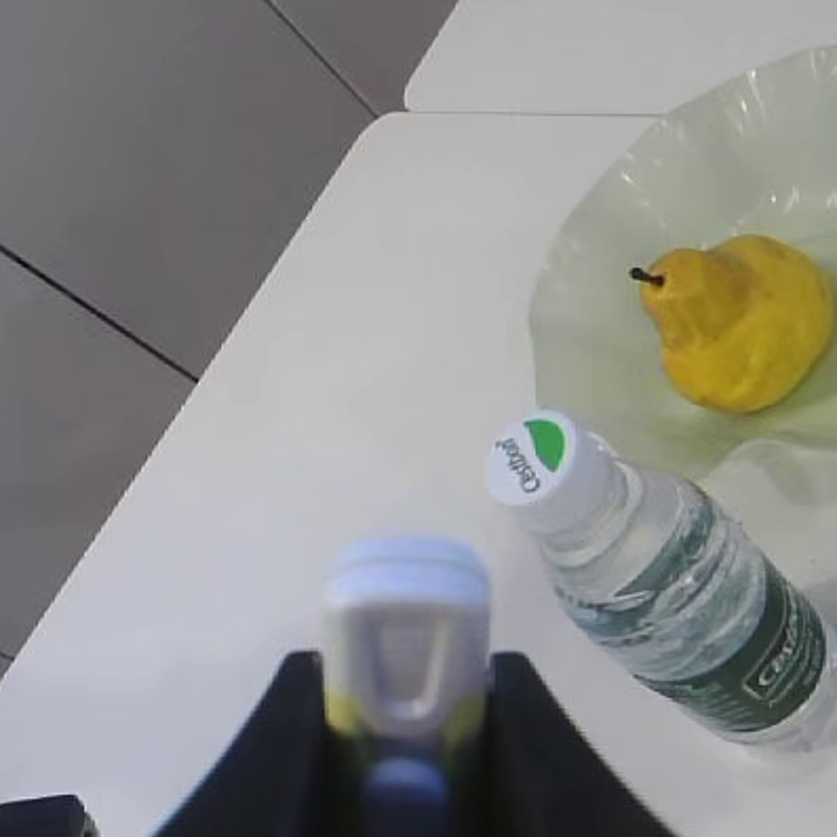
**Question:** How far should the jaws open to grab the pear at (743, 319)? In inches, please. Just the number.
**Answer:** 2.8

**Question:** Can you tell how far the pear at (743, 319) is from the camera? In inches, please. Just the number.
**Answer:** 16.4

